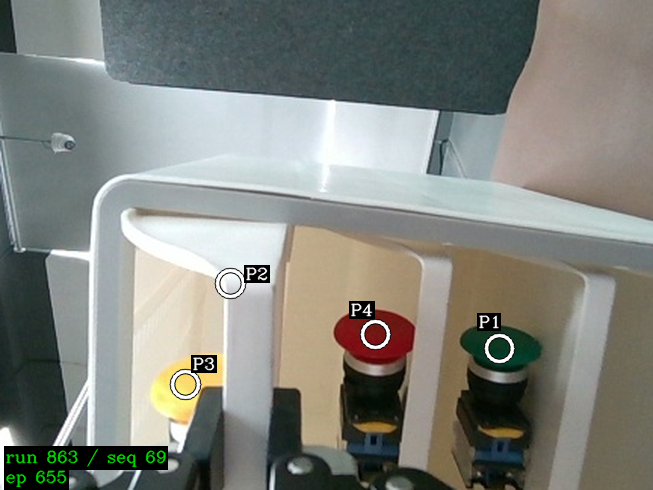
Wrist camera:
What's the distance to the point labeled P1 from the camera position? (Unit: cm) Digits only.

30.5

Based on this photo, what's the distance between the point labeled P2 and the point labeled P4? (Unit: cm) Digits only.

14.5

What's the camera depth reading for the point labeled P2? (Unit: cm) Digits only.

15.0

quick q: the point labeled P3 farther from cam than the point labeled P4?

No.

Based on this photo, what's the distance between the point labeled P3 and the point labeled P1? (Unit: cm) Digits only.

15.9

